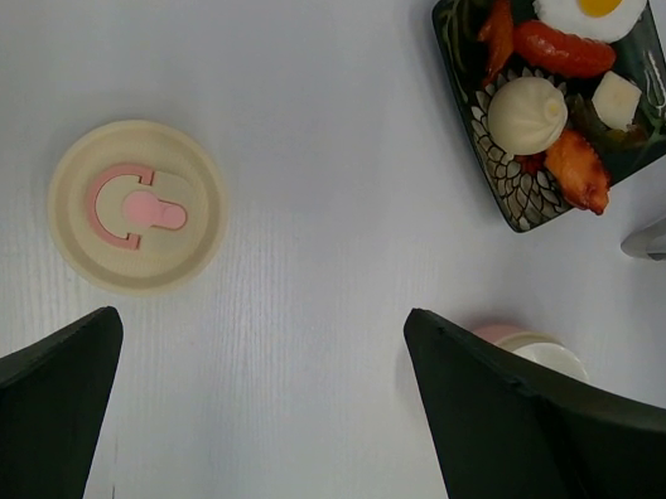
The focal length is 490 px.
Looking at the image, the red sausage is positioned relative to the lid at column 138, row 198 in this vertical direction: up.
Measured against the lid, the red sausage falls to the right in the image.
